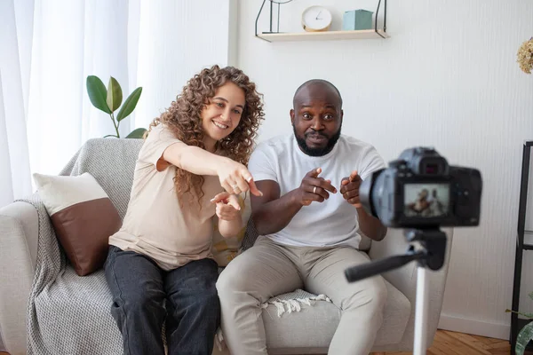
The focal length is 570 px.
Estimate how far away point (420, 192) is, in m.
0.857
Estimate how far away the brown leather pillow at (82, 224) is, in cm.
190.6
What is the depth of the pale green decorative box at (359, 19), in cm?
249.6
